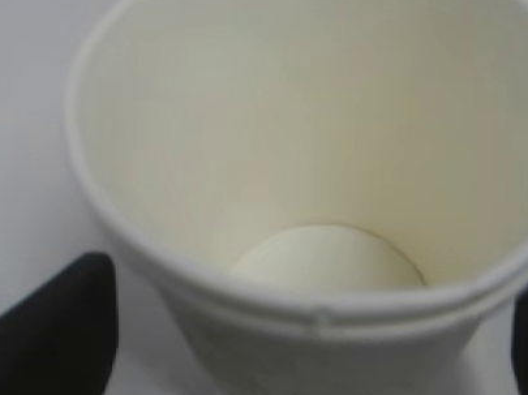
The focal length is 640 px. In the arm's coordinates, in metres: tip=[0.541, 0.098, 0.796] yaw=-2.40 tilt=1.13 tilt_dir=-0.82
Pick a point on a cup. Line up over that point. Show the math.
Cup: at (288, 81)
Going straight down, the gripper lands at: (325, 359)
Offset right in the image ≈ -0.007 m
Offset up in the image ≈ 0.036 m
Image right, in the arm's axes = (cos(yaw), sin(yaw)) = (cos(-2.40), sin(-2.40)) = (-0.737, -0.675)
Image up, in the arm's axes = (-sin(yaw), cos(yaw)) = (0.675, -0.737)
Move = offset right × image right + offset up × image up = -0.007 × (-0.737, -0.675) + 0.036 × (0.675, -0.737) = (0.029, -0.022) m
Target = tip + move = (0.541, 0.098) + (0.029, -0.022) = (0.570, 0.076) m
Distance to move = √(0.029² + (-0.022)²) = 0.036 m
Lined up already (within 0.02 m)? 0.036 ≥ 0.02, so no
